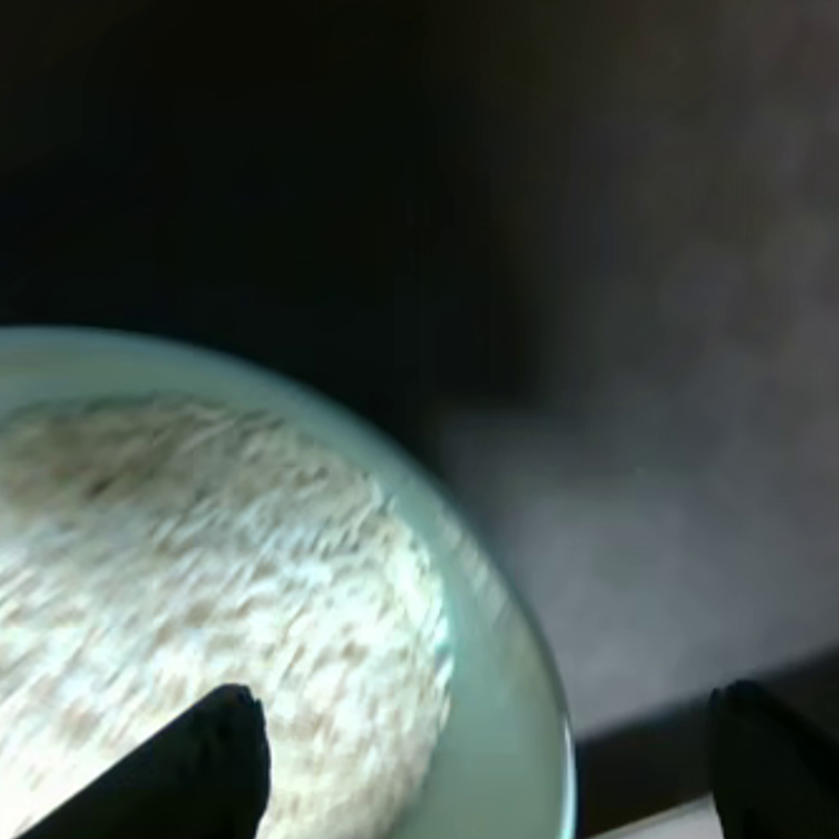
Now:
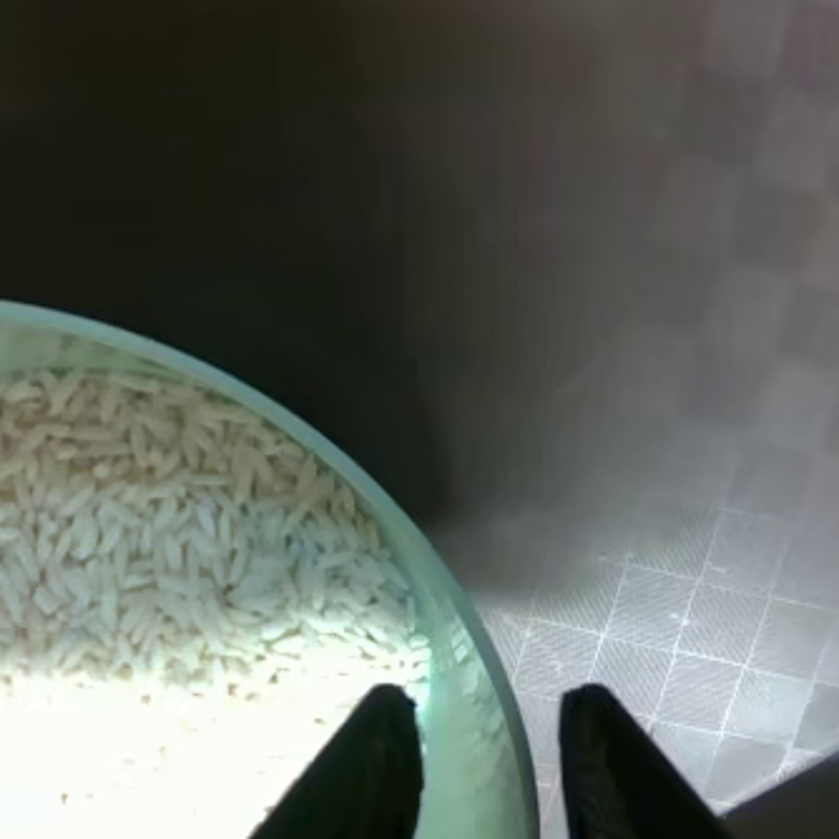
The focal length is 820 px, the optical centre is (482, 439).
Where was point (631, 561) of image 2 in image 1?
[655, 460]
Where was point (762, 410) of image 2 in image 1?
[793, 346]
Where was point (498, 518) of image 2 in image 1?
[547, 397]
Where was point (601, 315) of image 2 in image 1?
[677, 230]
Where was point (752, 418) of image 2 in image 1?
[784, 351]
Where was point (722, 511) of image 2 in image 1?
[741, 429]
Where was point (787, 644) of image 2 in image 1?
[770, 561]
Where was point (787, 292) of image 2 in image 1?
[836, 245]
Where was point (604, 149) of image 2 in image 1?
[711, 81]
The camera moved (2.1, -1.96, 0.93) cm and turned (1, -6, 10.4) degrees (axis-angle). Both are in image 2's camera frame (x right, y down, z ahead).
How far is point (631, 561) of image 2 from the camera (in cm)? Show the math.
In image 1: (655, 460)
Lens distortion: small
Corrected for the turn = (655, 460) rotated by (-1, 6, -10.4) degrees = (749, 435)
Disparity in y = 435 - 561 = -126 px
Pixels from centre = 435 - 439 = -4 px
Depth = (focal length × move down - pixels from centre × move ahead) / disparity = (820 × (-1.96) - (-4) × 0.93) / (-126) = (-1607.2 - (-3.72)) / (-126) = -1603.48 / (-126) = 12.7 cm
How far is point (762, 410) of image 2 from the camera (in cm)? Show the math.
In image 1: (793, 346)
Lens distortion: small
Corrected for the turn = (793, 346) rotated by (-1, 6, -10.4) degrees = (872, 292)
Disparity in y = 292 - 410 = -118 px
Pixels from centre = 292 - 439 = -147 px
Depth = (focal length × move down - pixels from centre × move ahead) / disparity = (820 × (-1.96) - (-147) × 0.93) / (-118) = (-1607.2 - (-136.71)) / (-118) = -1470.49 / (-118) = 12.5 cm
